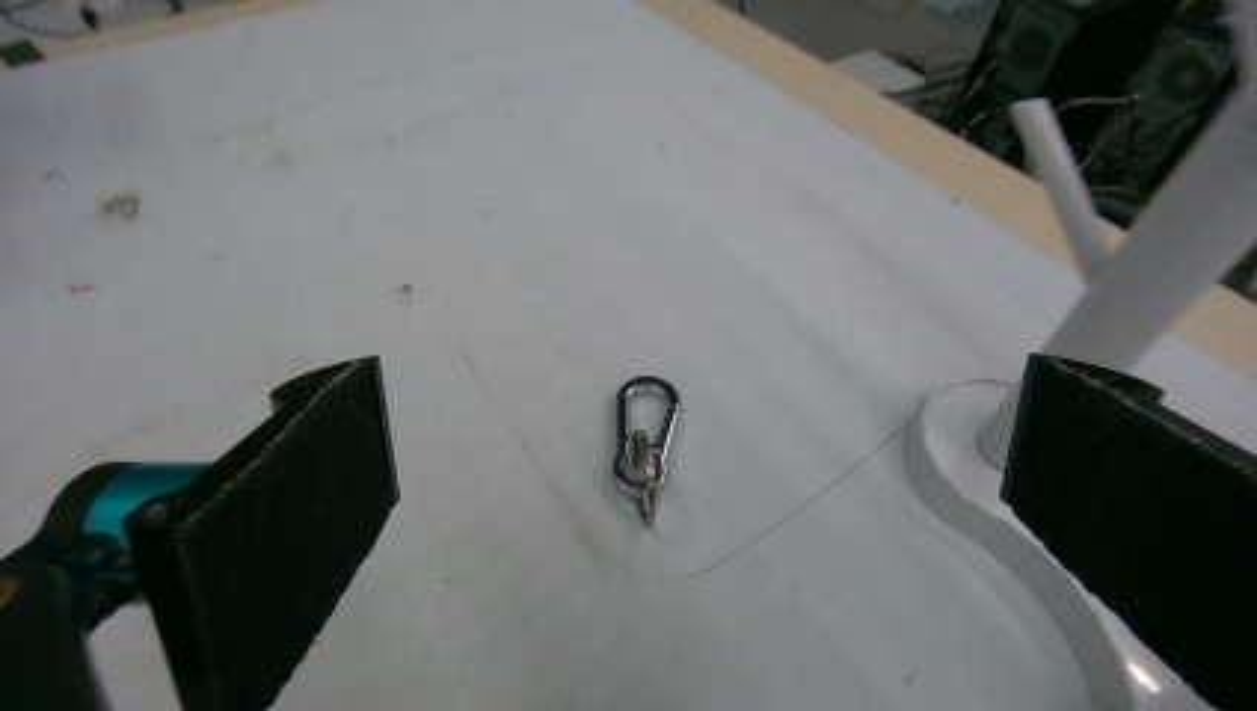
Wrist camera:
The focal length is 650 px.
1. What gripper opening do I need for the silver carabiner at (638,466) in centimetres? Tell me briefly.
The silver carabiner at (638,466) measures 1.7 centimeters across.
